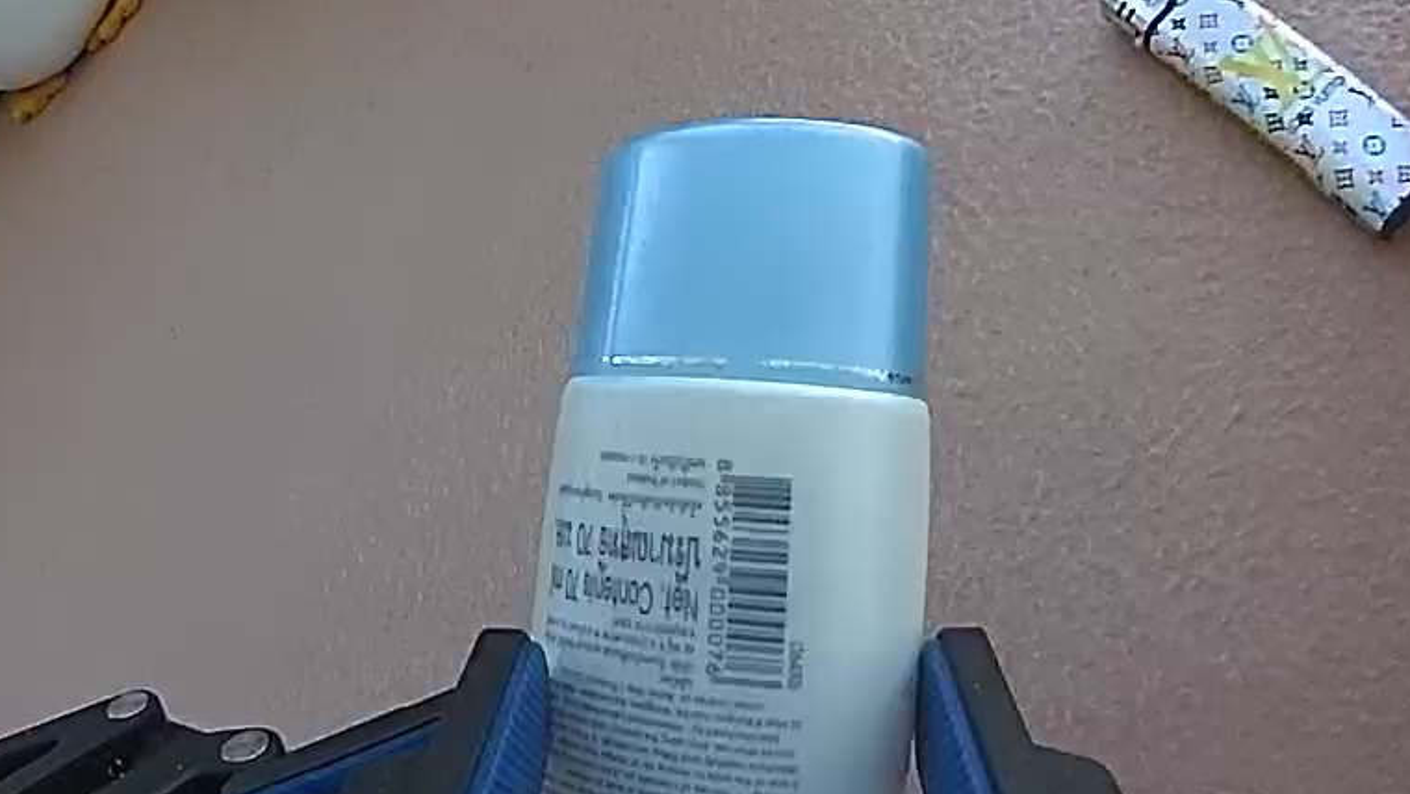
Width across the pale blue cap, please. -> Around 1.5 inches, I'd say.
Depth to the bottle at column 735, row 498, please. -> About 4.6 inches.
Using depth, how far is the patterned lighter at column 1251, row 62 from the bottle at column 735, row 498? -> I'd say 6.1 inches.
